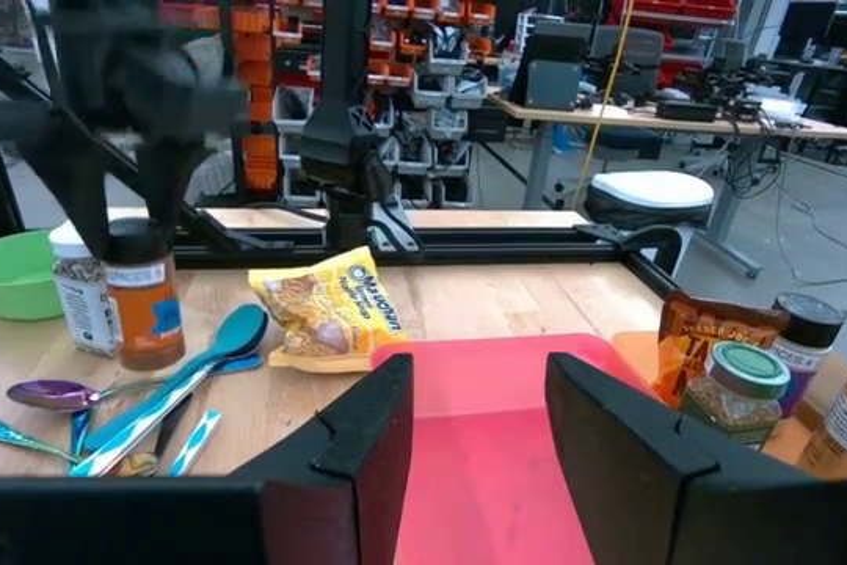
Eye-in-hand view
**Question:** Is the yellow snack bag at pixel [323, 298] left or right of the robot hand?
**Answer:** left

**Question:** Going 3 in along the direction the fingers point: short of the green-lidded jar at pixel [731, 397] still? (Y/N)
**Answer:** Y

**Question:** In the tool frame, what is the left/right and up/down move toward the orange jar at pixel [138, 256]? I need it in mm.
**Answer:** left: 197 mm; down: 40 mm

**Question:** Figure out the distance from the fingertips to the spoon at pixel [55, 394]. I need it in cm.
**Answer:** 38.6 cm

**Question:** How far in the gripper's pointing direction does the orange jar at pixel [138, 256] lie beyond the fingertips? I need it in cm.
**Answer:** 21.4 cm

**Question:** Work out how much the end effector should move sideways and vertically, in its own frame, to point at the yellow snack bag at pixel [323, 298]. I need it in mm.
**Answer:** left: 104 mm; down: 112 mm

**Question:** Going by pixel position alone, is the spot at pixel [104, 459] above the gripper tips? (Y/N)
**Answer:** N

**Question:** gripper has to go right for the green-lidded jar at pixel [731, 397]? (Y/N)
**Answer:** Y

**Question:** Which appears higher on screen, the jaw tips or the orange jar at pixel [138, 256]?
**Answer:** the orange jar at pixel [138, 256]

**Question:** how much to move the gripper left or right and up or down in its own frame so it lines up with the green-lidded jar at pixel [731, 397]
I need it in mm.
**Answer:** right: 175 mm; down: 118 mm

